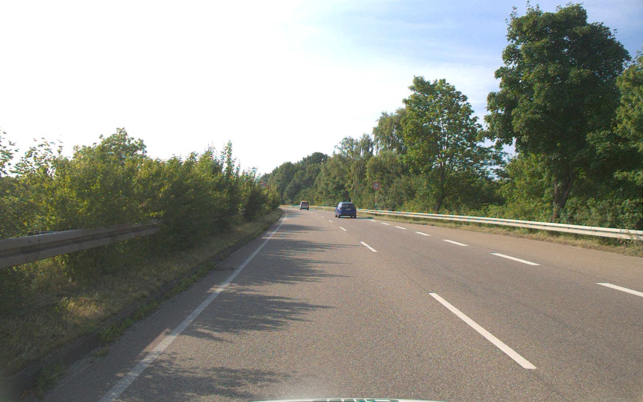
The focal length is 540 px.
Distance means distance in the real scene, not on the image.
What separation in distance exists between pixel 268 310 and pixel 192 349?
6.86 feet

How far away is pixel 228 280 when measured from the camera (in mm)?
10531

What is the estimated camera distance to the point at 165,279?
9160mm

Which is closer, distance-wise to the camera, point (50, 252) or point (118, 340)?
point (118, 340)

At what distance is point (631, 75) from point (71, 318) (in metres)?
19.9

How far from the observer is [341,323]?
273 inches

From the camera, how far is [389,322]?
7.08 meters

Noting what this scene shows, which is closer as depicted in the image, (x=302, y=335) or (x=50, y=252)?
(x=302, y=335)

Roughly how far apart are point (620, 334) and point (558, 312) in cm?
131

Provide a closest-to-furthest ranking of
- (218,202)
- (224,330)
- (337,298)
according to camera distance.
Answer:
(224,330) → (337,298) → (218,202)

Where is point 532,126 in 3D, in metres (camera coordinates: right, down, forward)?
(9.42, -3.09, 24.74)

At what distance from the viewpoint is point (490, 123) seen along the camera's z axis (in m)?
27.3

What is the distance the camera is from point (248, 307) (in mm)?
7832

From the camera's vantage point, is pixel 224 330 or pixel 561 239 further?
pixel 561 239

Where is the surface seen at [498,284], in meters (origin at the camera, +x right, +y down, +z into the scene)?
(3.28, 1.59, 10.33)

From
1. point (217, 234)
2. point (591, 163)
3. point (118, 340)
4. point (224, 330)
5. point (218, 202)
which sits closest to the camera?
point (118, 340)

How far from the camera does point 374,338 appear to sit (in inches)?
241

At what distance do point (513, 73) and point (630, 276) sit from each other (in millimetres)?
17450

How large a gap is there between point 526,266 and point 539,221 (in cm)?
1758

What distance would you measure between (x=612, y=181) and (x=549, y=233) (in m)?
5.80

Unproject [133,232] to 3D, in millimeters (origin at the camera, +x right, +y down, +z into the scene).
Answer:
(-3635, 631, 10163)

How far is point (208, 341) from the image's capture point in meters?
6.00

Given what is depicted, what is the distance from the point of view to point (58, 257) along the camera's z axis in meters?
6.97
